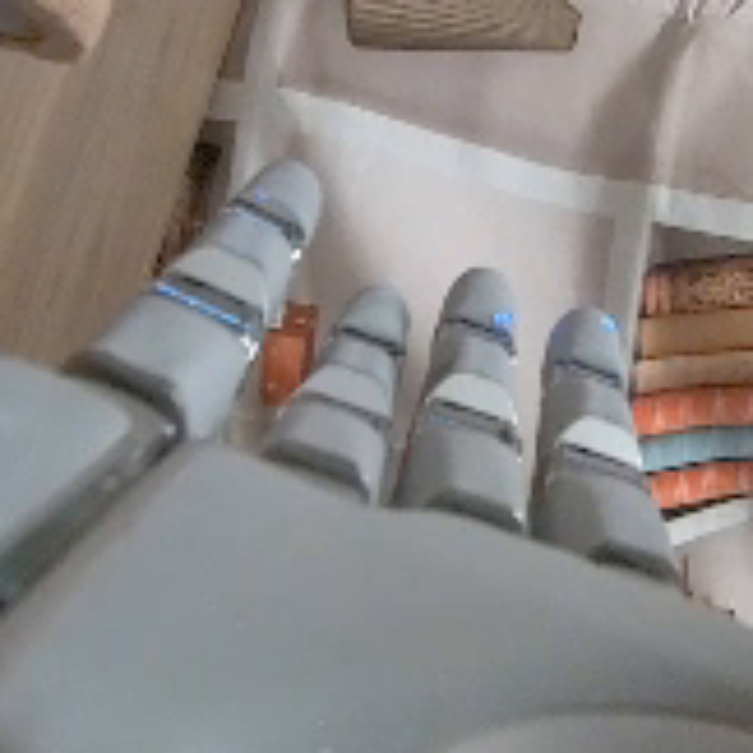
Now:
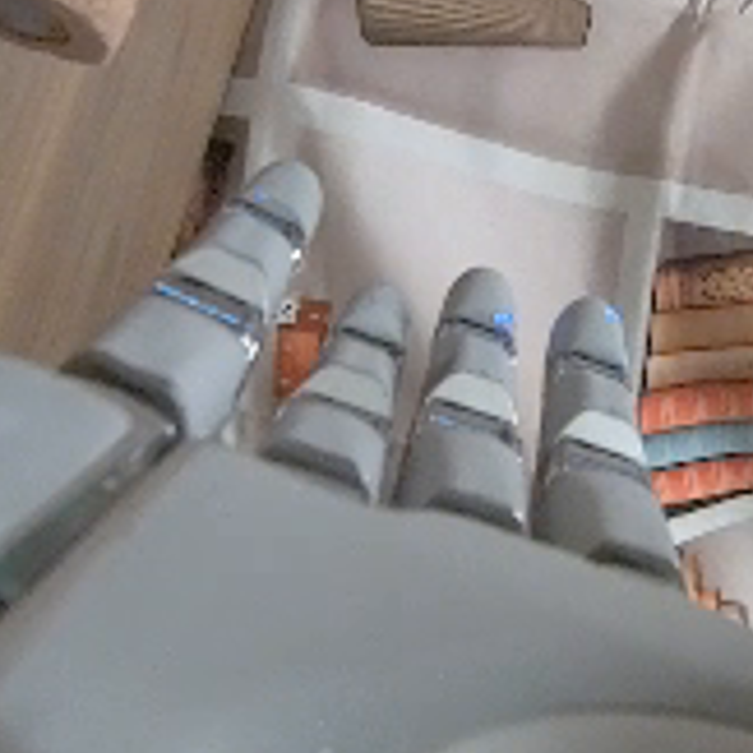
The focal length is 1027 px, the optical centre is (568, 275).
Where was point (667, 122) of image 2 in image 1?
[656, 126]
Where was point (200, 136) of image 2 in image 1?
[186, 138]
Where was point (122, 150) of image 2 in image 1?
[105, 152]
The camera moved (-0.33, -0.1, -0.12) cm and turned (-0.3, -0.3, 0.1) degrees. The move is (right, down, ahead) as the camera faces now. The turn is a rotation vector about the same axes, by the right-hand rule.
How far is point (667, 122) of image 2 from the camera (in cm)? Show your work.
Same point in image 1: (656, 126)
Lens distortion: small, but non-square pixels can throw off triangulation
Estimated depth ≈ 53.7 cm
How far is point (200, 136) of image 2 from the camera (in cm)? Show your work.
Same point in image 1: (186, 138)
Lens distortion: small, but non-square pixels can throw off triangulation
Estimated depth ≈ 47.7 cm
